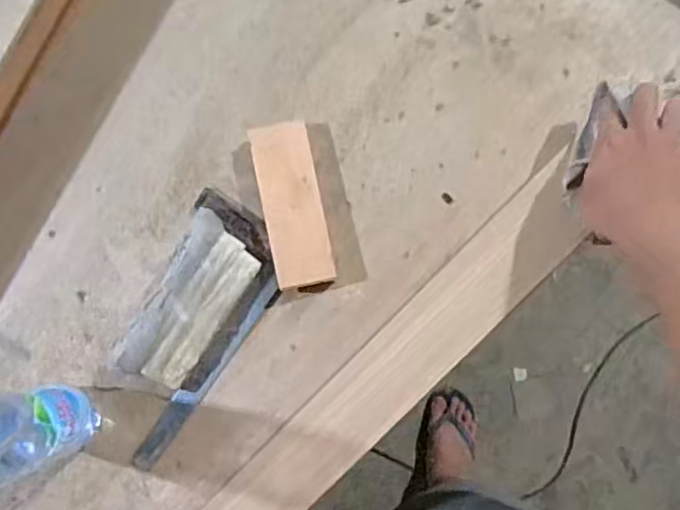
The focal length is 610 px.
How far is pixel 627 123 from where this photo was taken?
0.564 meters

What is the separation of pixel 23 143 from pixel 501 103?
53.9 cm

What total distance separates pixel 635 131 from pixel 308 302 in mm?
355

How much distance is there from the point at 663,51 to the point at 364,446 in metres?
0.508

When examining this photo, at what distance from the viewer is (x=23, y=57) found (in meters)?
0.686

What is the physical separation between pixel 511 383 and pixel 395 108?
0.951 metres

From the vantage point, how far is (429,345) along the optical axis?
23.73 inches

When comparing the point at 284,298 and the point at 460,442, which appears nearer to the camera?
the point at 284,298

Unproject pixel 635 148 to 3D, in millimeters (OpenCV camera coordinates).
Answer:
(256, -89, 542)

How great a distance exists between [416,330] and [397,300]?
5.9 cm

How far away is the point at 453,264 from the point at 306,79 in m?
0.259

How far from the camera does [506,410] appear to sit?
141.9cm

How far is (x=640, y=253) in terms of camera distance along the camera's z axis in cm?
49.2

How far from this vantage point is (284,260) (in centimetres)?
65.8

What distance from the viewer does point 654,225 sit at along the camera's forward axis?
0.498 m

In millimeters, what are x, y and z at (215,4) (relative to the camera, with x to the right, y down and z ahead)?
(-138, -272, 726)

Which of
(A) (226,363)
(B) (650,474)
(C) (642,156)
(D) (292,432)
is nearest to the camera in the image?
(C) (642,156)

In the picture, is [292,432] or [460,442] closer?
[292,432]

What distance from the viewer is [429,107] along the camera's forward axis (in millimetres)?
684

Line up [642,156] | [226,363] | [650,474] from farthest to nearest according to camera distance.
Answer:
1. [650,474]
2. [226,363]
3. [642,156]

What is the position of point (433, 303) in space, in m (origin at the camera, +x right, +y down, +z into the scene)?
(0.096, 0.052, 0.615)

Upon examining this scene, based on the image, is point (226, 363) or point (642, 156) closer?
point (642, 156)

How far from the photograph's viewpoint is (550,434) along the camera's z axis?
1398 mm
